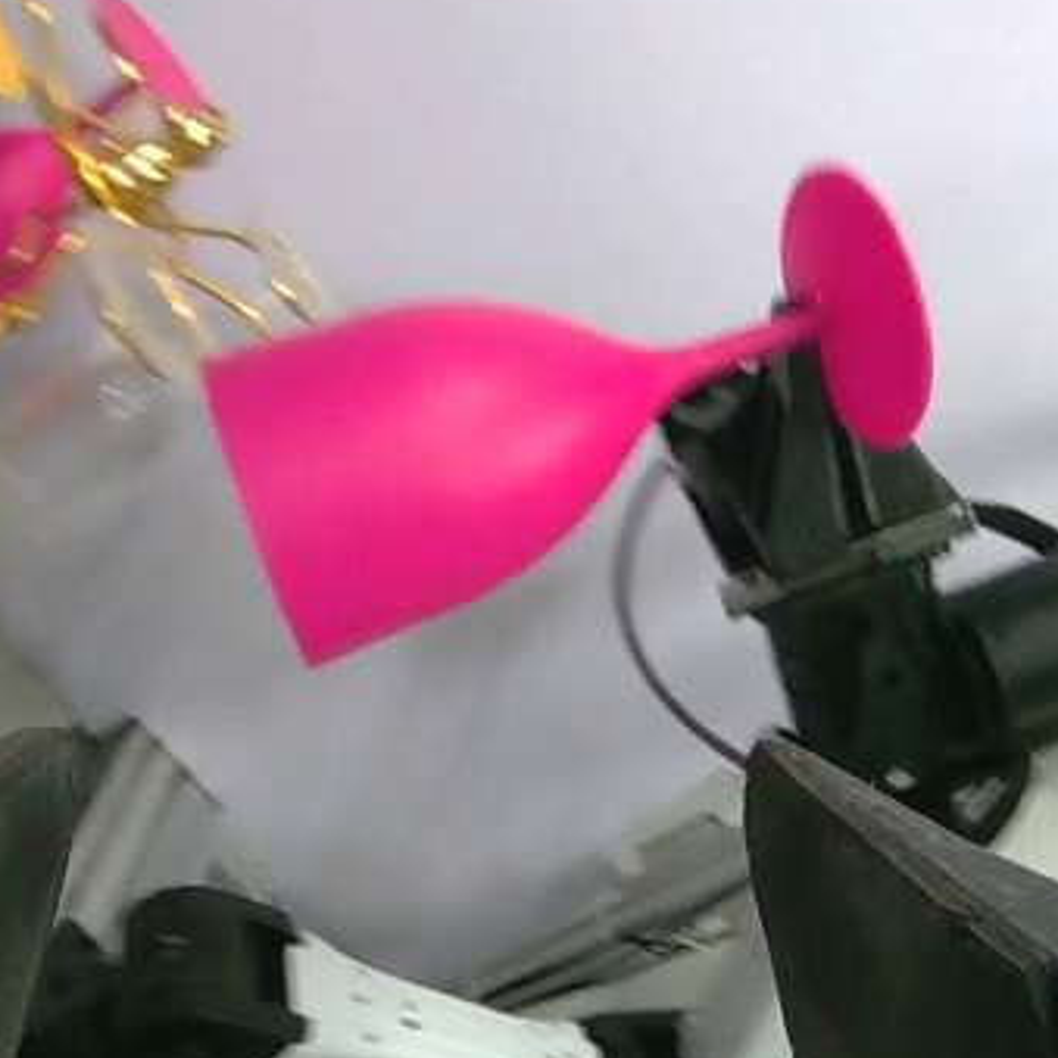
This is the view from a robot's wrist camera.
Actual length of the pink disc at 847,273, please. Answer in m. Leave out the unit. Answer: 0.072
